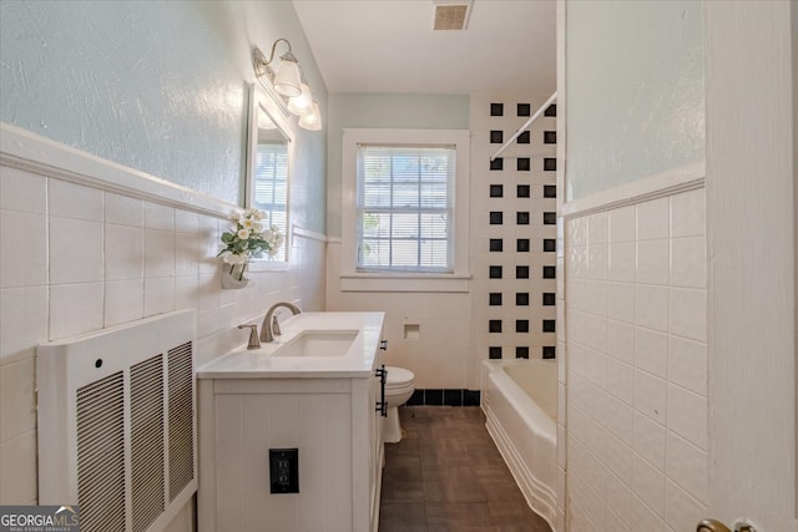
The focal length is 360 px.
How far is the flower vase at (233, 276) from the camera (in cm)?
122.2
